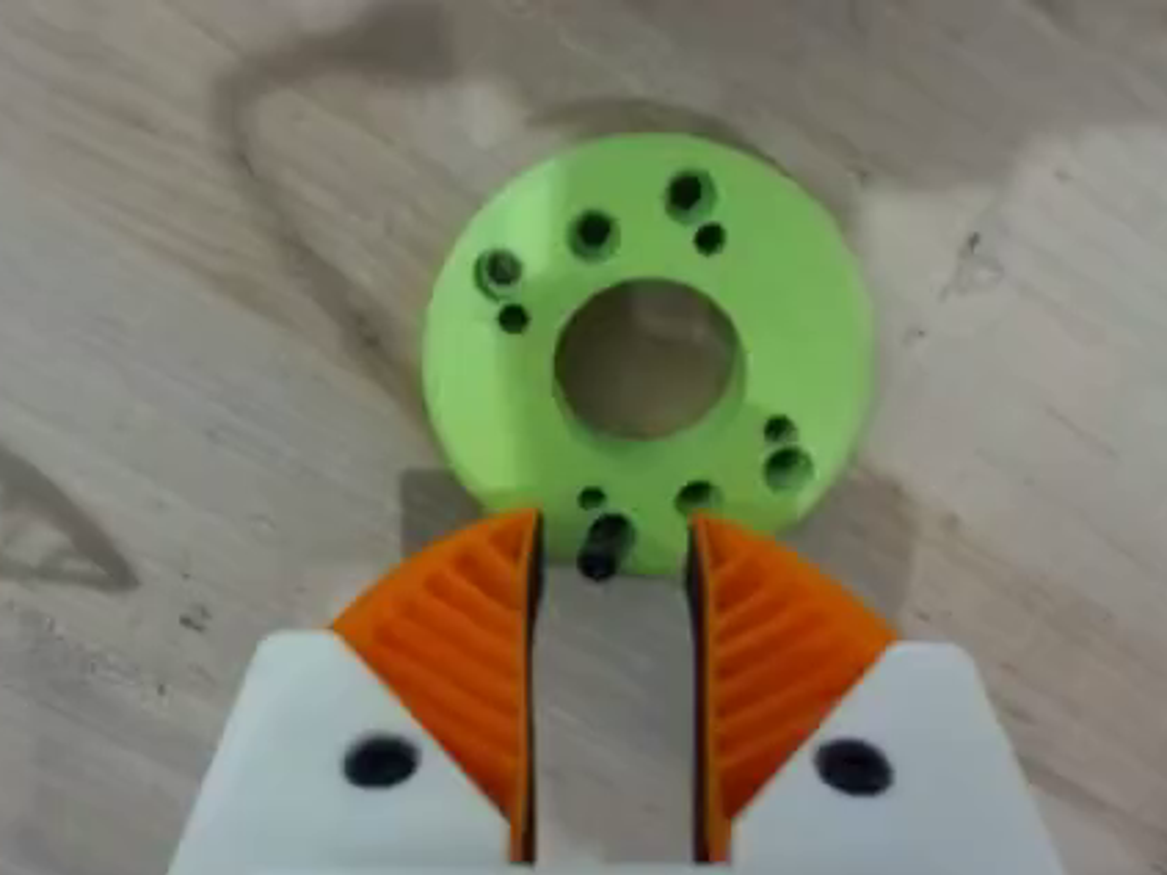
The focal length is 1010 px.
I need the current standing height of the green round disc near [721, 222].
2.0 cm
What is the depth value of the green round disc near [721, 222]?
18.7 cm
